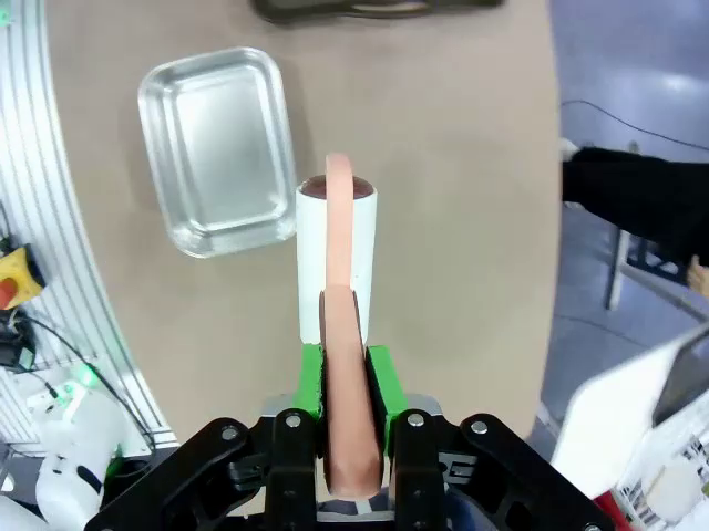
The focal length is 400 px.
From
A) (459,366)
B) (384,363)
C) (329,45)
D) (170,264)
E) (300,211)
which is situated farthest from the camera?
(459,366)

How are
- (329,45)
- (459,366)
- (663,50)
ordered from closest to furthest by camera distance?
(329,45), (459,366), (663,50)

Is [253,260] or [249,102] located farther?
[253,260]

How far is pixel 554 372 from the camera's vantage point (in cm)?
186.7

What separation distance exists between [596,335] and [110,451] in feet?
7.039

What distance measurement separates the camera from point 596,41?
3.998ft

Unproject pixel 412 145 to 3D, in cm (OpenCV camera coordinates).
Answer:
(6.3, -14.1, 42.8)

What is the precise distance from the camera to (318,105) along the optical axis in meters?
0.390

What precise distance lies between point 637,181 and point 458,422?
760 mm

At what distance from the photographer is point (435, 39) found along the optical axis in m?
0.386

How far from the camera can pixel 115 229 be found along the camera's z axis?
38.6 cm

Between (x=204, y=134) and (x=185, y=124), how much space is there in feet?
0.076

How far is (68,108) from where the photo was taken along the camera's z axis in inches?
12.70

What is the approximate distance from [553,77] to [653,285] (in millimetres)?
1557

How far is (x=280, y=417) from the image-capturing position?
10.2 cm

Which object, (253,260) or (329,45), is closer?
(329,45)

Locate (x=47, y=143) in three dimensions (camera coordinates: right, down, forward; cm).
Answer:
(-45.3, -19.0, 44.1)

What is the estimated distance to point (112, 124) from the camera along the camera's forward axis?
344mm

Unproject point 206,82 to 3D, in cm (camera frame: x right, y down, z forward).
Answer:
(-15.0, -19.1, 35.3)

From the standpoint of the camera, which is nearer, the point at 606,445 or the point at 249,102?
the point at 249,102

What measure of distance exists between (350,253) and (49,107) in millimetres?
552

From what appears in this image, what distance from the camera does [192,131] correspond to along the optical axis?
36.9 cm

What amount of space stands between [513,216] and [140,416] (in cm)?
71.7
